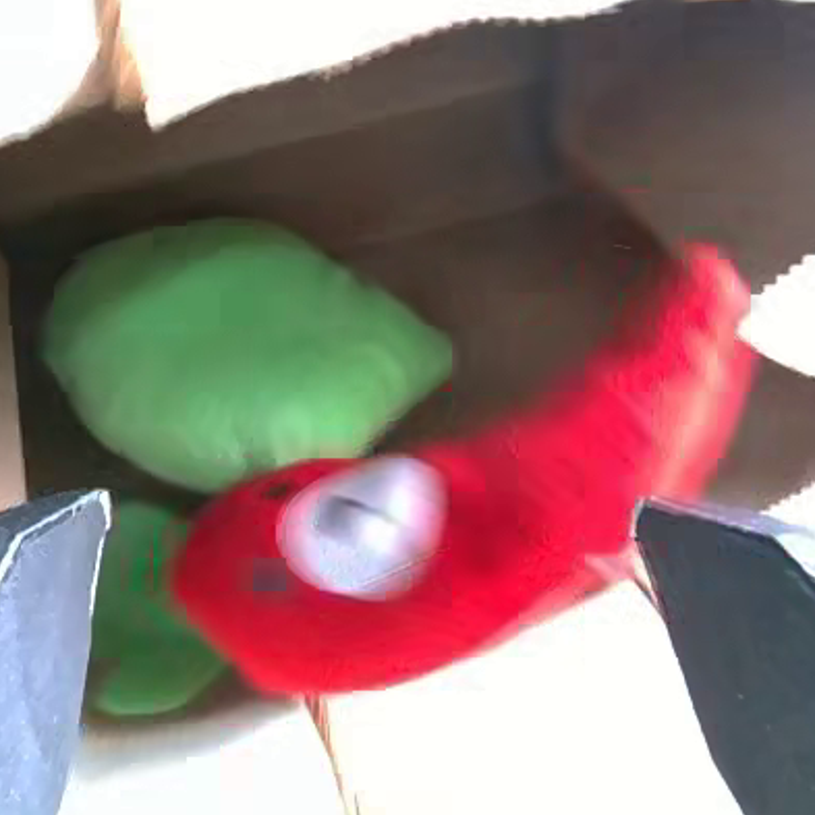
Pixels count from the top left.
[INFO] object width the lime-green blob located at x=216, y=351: 84 millimetres
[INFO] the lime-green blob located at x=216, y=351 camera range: 187 millimetres
